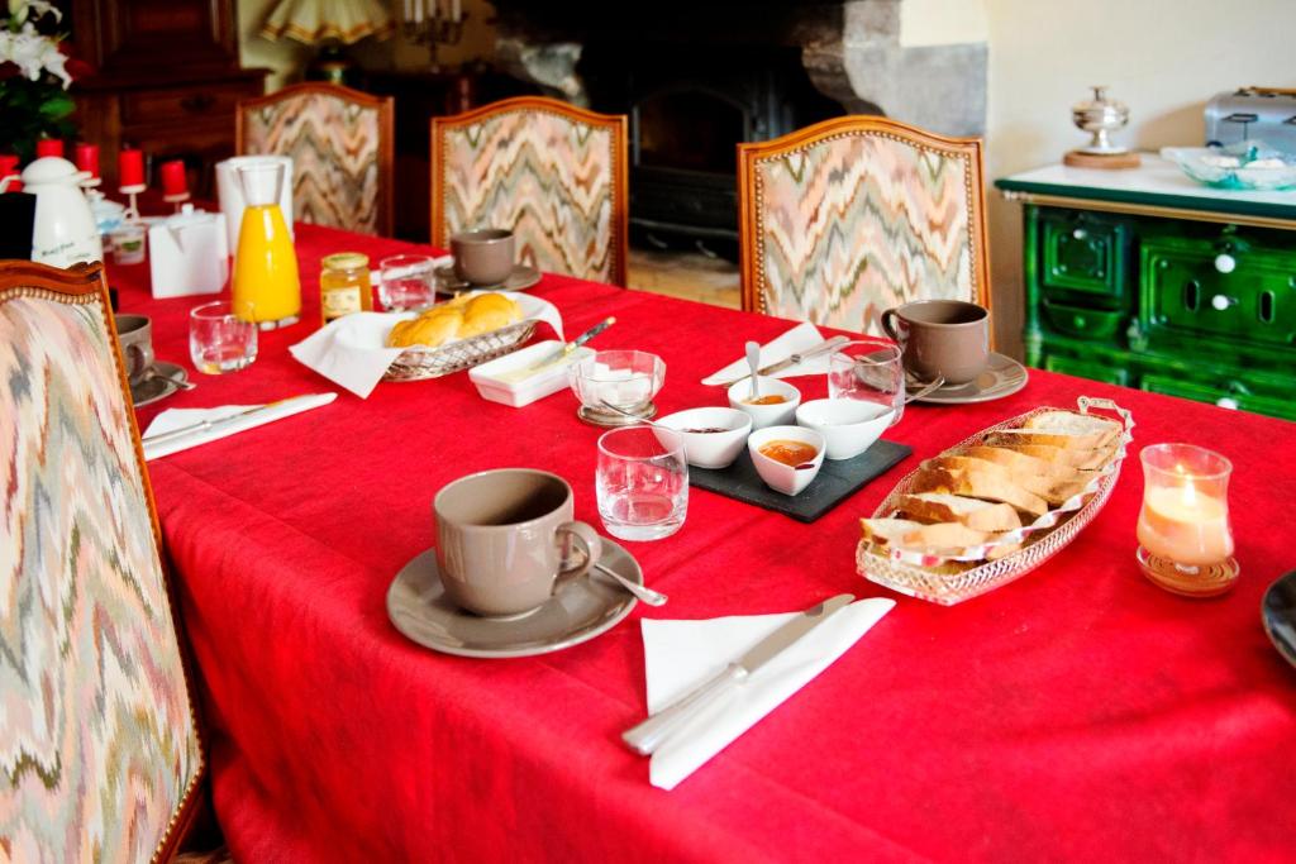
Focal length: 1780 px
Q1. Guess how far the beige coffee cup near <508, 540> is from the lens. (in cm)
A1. ~115.7 cm

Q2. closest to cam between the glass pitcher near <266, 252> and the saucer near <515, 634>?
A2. The saucer

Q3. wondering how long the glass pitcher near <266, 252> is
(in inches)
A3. ~7.0 in

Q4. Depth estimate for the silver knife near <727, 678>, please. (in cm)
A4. ~112.1 cm

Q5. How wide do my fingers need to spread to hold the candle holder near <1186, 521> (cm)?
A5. ~6.2 cm

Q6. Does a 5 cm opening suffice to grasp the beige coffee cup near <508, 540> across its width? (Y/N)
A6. N

